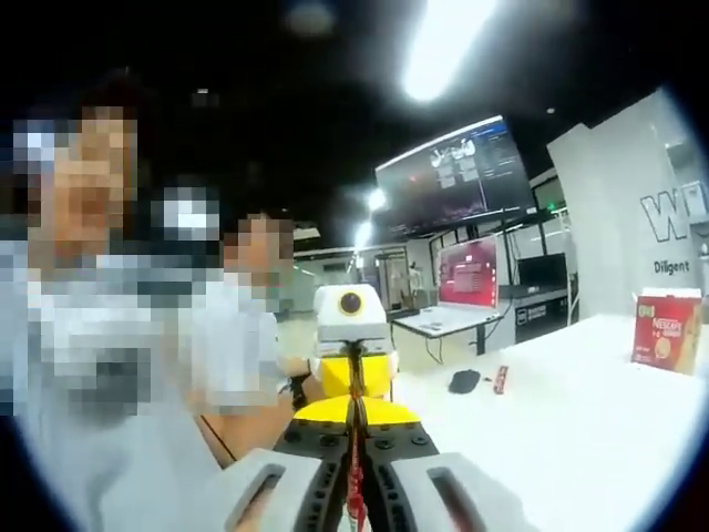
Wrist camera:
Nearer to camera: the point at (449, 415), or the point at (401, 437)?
The point at (401, 437), by the look of it.
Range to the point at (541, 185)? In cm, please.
That's 266.3 centimeters.
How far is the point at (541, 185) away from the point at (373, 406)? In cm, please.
approx 429.5 centimeters
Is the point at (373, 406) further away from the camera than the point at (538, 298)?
no
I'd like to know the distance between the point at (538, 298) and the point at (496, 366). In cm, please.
Best guess: 202.8 centimeters.
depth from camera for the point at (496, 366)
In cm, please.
Estimated at 54.0 centimeters.
